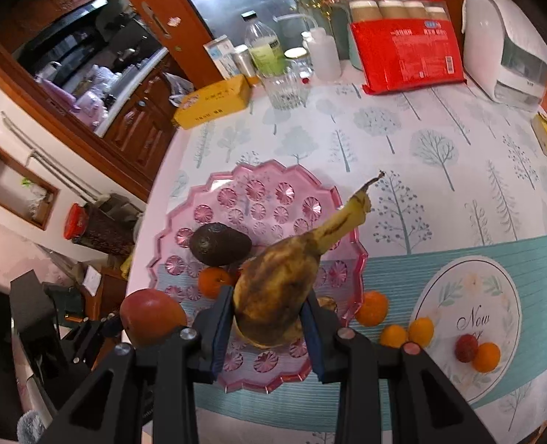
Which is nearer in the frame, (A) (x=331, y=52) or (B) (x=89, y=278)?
(A) (x=331, y=52)

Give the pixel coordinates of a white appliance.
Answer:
(505, 44)

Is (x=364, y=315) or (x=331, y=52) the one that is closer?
(x=364, y=315)

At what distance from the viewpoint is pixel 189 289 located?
0.290m

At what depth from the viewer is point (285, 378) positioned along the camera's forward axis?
0.173 m

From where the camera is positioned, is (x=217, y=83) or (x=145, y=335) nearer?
(x=145, y=335)

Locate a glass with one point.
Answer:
(287, 87)

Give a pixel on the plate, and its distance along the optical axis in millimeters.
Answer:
[265, 199], 304 millimeters

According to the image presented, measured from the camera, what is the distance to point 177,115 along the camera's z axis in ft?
1.581

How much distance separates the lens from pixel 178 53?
476mm

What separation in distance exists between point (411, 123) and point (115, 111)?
1386mm

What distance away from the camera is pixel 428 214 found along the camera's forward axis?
0.256 m

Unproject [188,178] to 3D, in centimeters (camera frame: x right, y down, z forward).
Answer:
(-17.2, -9.0, 42.9)

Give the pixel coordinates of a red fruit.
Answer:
[466, 348]

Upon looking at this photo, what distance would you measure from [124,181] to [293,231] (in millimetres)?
1147

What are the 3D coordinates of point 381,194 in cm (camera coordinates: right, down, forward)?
(15.2, -4.0, 29.0)

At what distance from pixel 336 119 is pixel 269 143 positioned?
0.440ft

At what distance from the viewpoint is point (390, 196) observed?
28.5cm

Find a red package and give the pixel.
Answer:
(409, 56)

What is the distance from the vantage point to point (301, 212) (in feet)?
0.912

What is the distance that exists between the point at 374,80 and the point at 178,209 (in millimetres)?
422

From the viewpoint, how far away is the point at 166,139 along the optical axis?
1.399 m

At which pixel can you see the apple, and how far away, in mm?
(151,315), 166 mm
